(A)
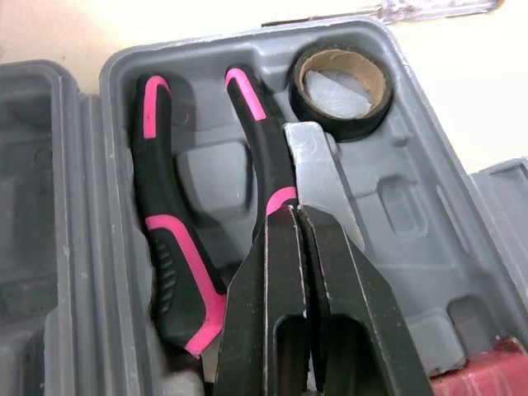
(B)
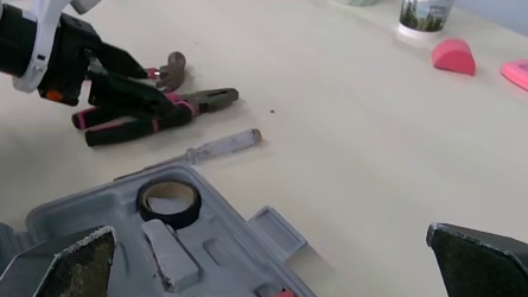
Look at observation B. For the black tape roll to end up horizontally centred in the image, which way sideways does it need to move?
right
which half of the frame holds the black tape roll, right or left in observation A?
right
